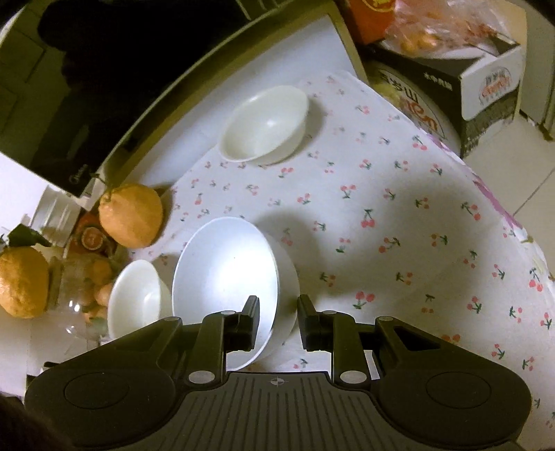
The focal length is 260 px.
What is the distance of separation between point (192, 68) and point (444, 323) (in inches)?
13.66

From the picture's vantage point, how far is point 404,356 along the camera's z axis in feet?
0.20

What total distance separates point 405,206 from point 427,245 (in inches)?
1.49

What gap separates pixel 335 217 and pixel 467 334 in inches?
5.79

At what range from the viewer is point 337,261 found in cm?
20.8

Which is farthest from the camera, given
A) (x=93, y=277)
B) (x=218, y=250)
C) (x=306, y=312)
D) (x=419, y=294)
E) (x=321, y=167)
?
(x=93, y=277)

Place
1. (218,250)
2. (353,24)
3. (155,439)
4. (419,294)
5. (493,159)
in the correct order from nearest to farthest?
(155,439) → (419,294) → (218,250) → (353,24) → (493,159)

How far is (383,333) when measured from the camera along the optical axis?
0.258 ft

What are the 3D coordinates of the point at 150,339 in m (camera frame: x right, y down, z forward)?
(-0.042, 0.033, 0.074)

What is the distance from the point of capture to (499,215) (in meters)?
0.14

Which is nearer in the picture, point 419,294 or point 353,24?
point 419,294

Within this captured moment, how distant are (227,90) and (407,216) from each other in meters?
0.29

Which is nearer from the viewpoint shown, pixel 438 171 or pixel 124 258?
pixel 438 171

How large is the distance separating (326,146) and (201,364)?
246 mm

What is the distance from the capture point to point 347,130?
0.822ft

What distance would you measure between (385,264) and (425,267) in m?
0.03

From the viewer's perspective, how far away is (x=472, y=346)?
130mm

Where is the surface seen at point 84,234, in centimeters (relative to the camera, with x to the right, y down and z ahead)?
(-30.9, -0.9, 32.8)

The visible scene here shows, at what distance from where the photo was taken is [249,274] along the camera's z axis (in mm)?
190

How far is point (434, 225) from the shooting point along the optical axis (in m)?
0.17

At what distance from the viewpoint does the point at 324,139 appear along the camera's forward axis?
0.26m

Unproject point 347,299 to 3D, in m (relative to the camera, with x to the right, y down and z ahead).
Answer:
(0.054, 0.046, 0.193)

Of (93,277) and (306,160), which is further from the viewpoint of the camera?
(93,277)
